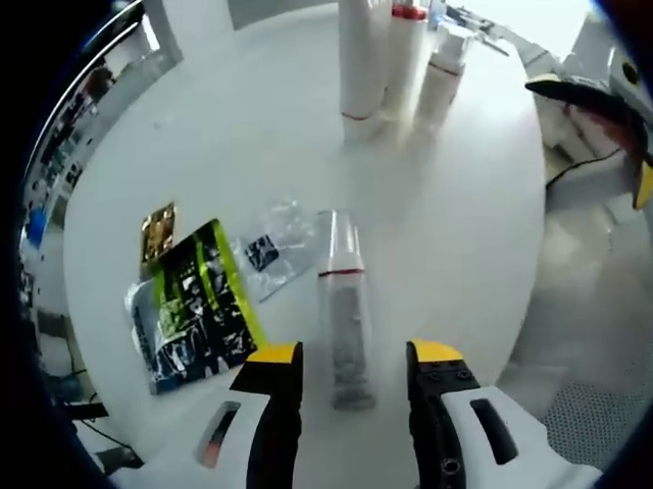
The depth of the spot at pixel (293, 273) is 147 millimetres.
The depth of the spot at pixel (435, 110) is 153 millimetres.
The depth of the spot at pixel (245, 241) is 155 millimetres.
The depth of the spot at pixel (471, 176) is 174 millimetres.
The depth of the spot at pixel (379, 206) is 163 millimetres.
